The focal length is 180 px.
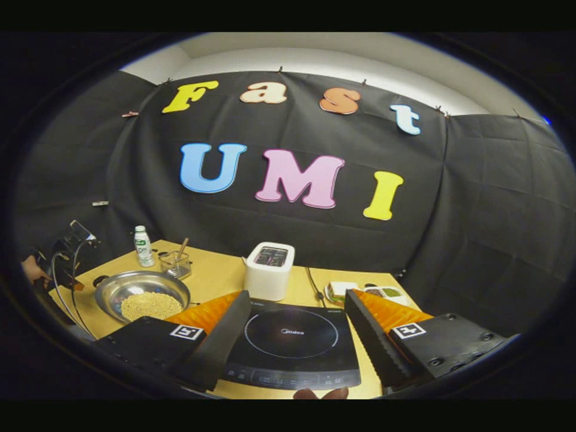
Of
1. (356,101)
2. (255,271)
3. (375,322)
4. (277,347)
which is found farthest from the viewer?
(356,101)

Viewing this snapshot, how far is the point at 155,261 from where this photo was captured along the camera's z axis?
0.563m

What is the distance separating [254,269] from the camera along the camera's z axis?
44.1 centimetres

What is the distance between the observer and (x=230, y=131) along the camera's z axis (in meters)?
0.806

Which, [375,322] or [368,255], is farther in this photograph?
[368,255]

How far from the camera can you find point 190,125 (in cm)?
73.5

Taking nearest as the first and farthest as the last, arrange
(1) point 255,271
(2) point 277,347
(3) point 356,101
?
(2) point 277,347 → (1) point 255,271 → (3) point 356,101

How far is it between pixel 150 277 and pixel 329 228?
0.798 metres

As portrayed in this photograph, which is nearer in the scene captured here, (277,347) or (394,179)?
(277,347)

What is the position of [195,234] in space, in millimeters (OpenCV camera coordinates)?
(-528, 111, 935)

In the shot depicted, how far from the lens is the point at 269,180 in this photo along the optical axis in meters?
0.845

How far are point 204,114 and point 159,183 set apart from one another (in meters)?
0.492

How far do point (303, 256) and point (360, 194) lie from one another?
0.452m

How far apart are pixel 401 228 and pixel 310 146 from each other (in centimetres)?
67.5

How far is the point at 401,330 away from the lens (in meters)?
0.057

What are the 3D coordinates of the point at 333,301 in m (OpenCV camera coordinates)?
(0.140, 0.297, 0.490)

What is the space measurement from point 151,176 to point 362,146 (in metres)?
1.114

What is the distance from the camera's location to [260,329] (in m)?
0.320

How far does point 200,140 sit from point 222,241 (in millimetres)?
639

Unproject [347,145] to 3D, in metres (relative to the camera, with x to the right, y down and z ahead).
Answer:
(0.276, -0.387, 0.768)

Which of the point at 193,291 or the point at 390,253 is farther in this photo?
the point at 390,253

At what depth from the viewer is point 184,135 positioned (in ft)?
2.455

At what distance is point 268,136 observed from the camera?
80.6 centimetres
